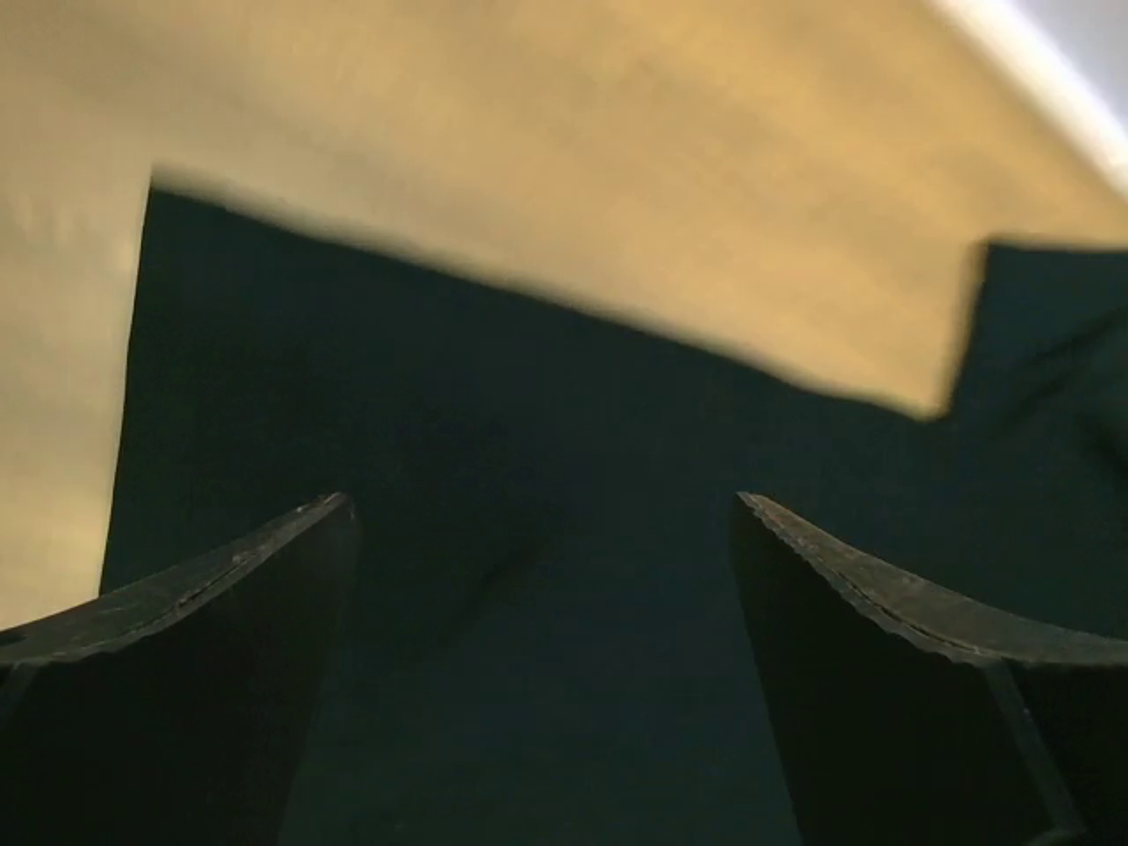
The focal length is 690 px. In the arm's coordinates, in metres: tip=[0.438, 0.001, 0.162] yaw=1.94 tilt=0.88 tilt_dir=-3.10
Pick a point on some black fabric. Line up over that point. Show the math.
Black fabric: pixel (541, 682)
Where the gripper would land: (428, 448)
Offset right in the image ≈ 0.049 m
Offset up in the image ≈ -0.108 m
Image right, in the arm's axes = (cos(yaw), sin(yaw)) = (cos(1.94), sin(1.94)) = (-0.361, 0.933)
Image up, in the arm's axes = (-sin(yaw), cos(yaw)) = (-0.933, -0.361)
Move = offset right × image right + offset up × image up = 0.049 × (-0.361, 0.933) + (-0.108) × (-0.933, -0.361) = (0.083, 0.085) m
Target = tip + move = (0.438, 0.001) + (0.083, 0.085) = (0.521, 0.086) m
Length of the move = √(0.083² + 0.085²) = 0.119 m
Already lined up (within 0.02 m)? 0.119 ≥ 0.02, so no
